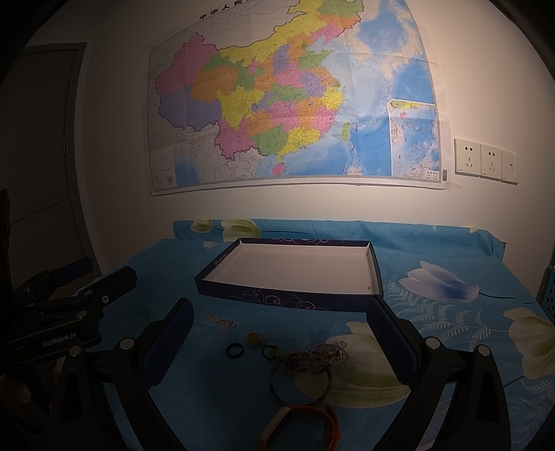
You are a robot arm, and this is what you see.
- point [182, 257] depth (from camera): 0.482 m
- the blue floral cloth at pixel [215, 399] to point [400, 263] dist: 0.385 m
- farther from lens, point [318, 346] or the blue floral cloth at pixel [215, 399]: point [318, 346]
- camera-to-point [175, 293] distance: 0.348 m
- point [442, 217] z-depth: 0.419 m
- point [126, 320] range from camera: 0.269 m
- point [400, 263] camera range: 0.369 m
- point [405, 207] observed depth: 0.448 m
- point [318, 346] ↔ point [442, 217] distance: 0.451 m
